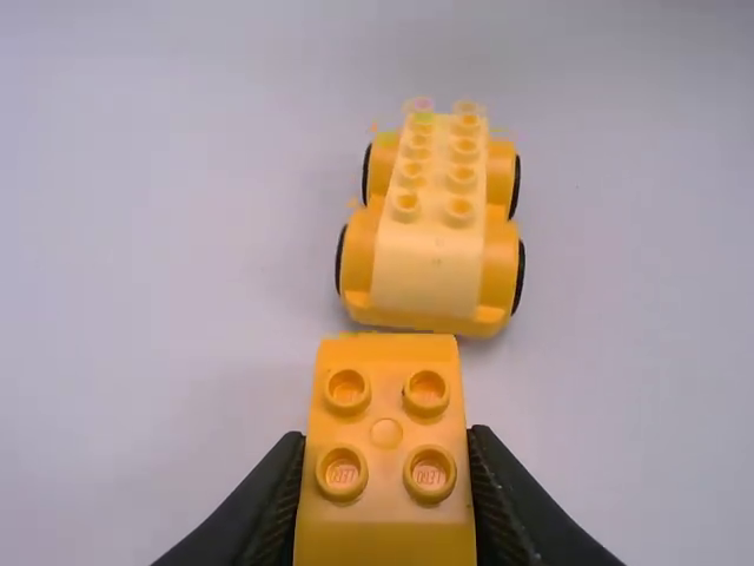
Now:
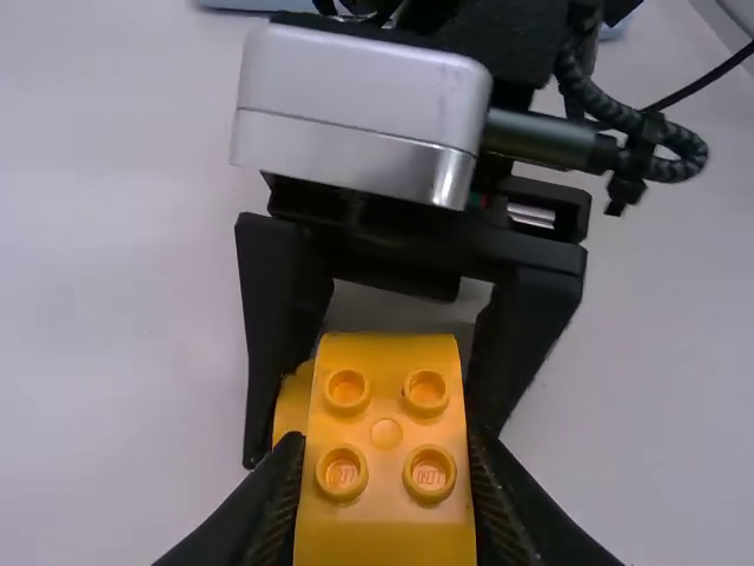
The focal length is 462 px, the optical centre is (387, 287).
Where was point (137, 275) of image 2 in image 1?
[222, 127]
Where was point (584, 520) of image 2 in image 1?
[607, 284]
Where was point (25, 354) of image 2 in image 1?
[139, 176]
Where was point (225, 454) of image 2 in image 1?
[302, 237]
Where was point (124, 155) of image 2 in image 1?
[204, 50]
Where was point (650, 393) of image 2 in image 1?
[671, 205]
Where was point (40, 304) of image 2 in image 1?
[147, 146]
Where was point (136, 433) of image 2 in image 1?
[230, 223]
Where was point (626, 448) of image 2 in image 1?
[646, 240]
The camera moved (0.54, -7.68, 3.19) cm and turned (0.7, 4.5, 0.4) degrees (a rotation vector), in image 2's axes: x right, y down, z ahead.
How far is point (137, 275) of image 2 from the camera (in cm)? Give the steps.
Same point in image 1: (222, 127)
Lens distortion: small
With the camera's turn undone = (222, 127) rotated by (-0.7, -4.5, -0.4) degrees = (179, 130)
Shift in y = 130 - 275 = -145 px
Pixels from centre = 130 - 287 = -157 px
Depth = (focal length * move down - pixels from centre * move ahead) / shift = (462 * (-7.68) - (-157) * 3.19) / (-145) = (-3548.16 - (-500.83)) / (-145) = -3047.33 / (-145) = 21.0 cm
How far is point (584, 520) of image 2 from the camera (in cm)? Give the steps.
Same point in image 1: (607, 284)
Lens distortion: small
With the camera's turn undone = (607, 284) rotated by (-0.7, -4.5, -0.4) degrees = (564, 288)
Shift in y = 288 - 520 = -232 px
Pixels from centre = 288 - 287 = 1 px
Depth = (focal length * move down - pixels from centre * move ahead) / shift = (462 * (-7.68) - 1 * 3.19) / (-232) = (-3548.16 - 3.19) / (-232) = -3551.35 / (-232) = 15.3 cm
